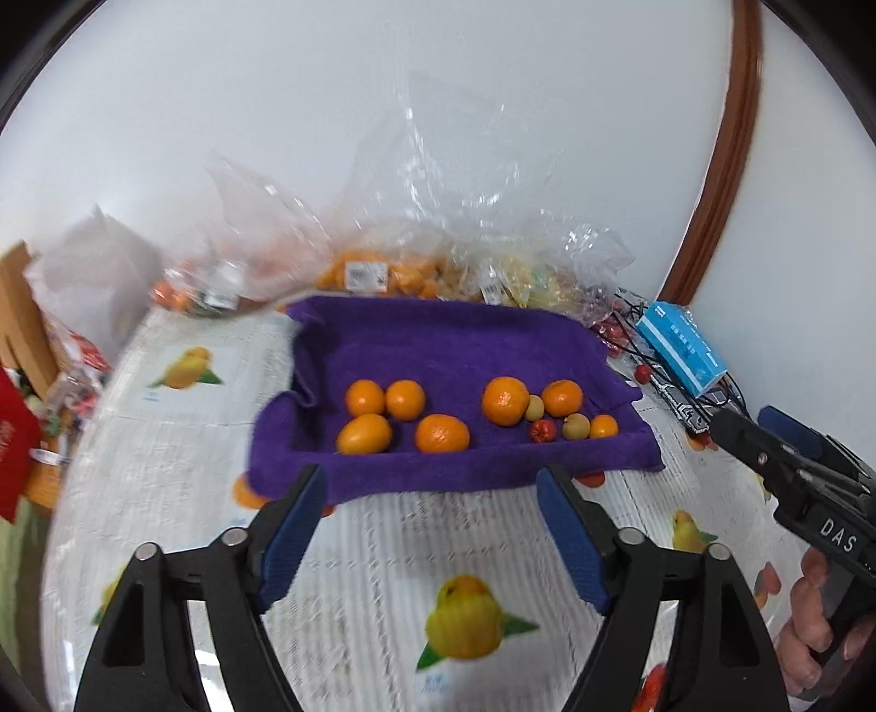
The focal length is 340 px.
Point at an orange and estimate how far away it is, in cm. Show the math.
Position in the image: (503, 404)
Opposite edges: (494, 423), (516, 378)
Apparent span = sqrt((516 - 494)^2 + (423 - 378)^2) = 50 px
Physical span ≈ 4.4 cm
Distance from the camera = focal length * physical span / apparent span = 340 * 4.4 / 50 = 29.9 cm
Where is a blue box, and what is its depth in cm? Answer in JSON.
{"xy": [667, 327], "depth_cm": 41.4}
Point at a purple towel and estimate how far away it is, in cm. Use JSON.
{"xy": [451, 347], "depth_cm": 37.8}
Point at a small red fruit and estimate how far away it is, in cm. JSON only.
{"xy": [542, 431], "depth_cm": 28.5}
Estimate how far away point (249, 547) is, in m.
0.065
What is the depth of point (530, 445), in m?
0.252
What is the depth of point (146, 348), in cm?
29.1
